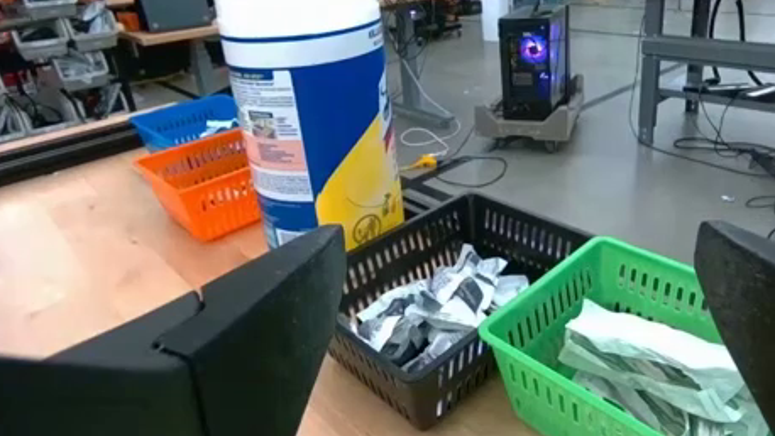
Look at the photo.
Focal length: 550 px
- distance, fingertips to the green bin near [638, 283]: 230 mm.
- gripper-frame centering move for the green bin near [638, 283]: Right: 88 mm, down: 127 mm.
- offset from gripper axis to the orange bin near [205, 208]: Left: 223 mm, down: 145 mm.
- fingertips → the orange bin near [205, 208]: 401 mm.
